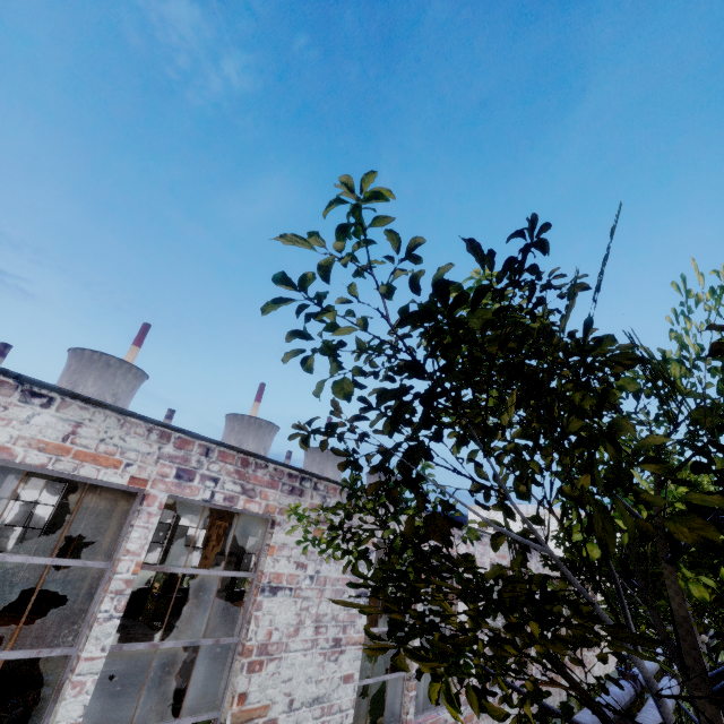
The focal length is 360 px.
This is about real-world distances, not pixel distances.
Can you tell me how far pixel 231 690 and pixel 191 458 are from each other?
9.96 feet

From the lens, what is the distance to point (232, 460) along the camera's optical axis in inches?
203

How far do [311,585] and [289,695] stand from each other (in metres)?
1.37

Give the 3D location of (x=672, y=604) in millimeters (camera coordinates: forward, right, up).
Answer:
(3127, 2682, -2096)

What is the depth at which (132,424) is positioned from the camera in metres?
4.28

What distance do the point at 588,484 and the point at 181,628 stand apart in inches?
334

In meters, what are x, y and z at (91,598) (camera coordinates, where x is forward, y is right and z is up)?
(10.66, -7.98, -6.98)

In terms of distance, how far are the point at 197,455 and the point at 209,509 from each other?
15.7 ft

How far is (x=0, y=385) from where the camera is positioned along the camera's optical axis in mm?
3479

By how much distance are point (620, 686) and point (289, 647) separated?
4432 millimetres

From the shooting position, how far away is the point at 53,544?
1265 centimetres

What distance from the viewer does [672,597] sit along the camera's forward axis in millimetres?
3143

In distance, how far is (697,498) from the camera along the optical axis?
213 cm

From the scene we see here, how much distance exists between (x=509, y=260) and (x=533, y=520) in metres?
1.95

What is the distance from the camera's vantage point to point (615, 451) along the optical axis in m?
1.54

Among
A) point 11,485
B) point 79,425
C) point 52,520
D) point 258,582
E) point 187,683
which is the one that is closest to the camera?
point 79,425

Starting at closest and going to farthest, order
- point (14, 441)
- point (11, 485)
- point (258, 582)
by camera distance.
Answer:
point (14, 441)
point (258, 582)
point (11, 485)

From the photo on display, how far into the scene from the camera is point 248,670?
191 inches

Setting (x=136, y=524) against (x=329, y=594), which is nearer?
(x=136, y=524)

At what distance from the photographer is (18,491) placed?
63.4ft

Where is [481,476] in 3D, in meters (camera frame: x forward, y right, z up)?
(2.92, 0.96, -0.93)

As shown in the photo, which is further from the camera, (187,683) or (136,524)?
(187,683)

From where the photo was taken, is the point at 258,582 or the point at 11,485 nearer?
the point at 258,582
